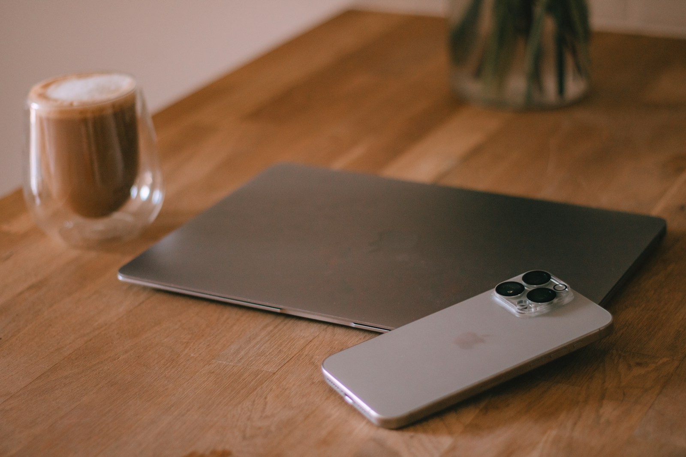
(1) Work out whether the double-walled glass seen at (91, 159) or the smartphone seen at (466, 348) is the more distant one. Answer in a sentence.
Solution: Of the pair the double-walled glass seen at (91, 159) and the smartphone seen at (466, 348), the one farther out is the double-walled glass.
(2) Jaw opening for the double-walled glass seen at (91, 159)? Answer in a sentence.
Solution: From the image, the width of the double-walled glass seen at (91, 159) is estimated at 88 millimetres.
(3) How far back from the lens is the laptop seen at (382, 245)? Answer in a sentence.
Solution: The depth of the laptop seen at (382, 245) is 749 millimetres.
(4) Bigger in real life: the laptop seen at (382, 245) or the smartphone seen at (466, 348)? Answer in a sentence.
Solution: Comparing the real dimensions of the laptop seen at (382, 245) and the smartphone seen at (466, 348), the bigger is the laptop.
